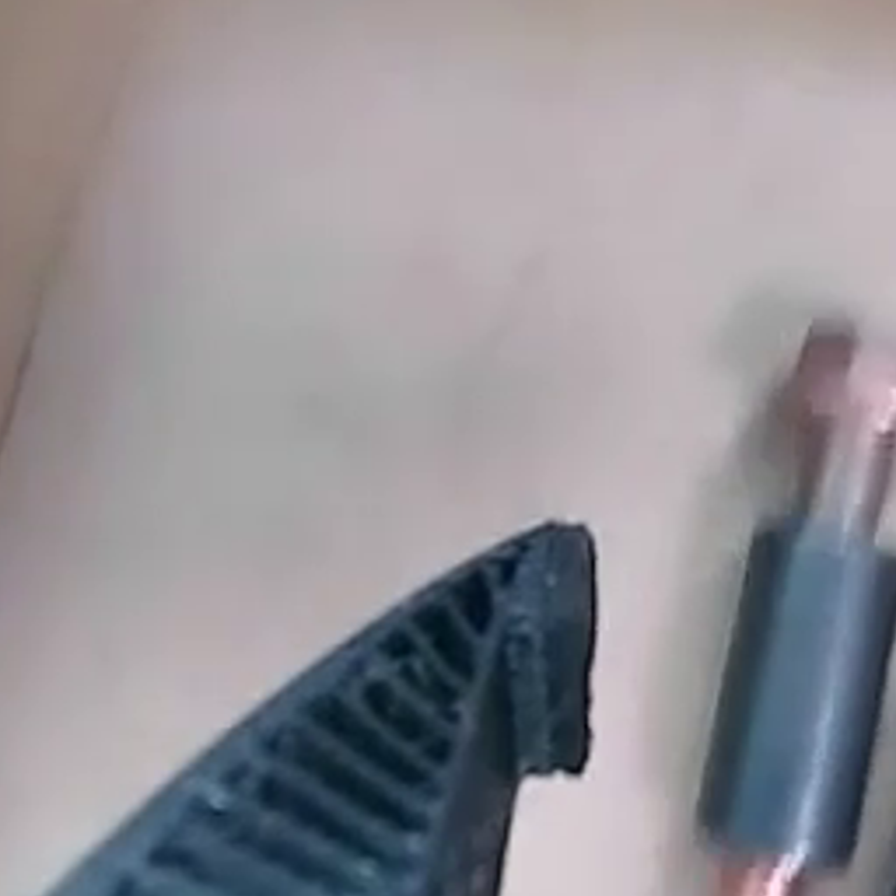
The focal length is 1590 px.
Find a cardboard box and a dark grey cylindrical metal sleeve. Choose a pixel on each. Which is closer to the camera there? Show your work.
Cardboard box: pixel (379, 89), depth ~ 19.0 cm
Dark grey cylindrical metal sleeve: pixel (813, 624), depth ~ 16.7 cm
Compare the depths: 16.7 < 19.0
Closer: dark grey cylindrical metal sleeve
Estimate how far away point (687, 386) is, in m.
0.182
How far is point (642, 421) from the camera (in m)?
0.182
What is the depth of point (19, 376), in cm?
18.7
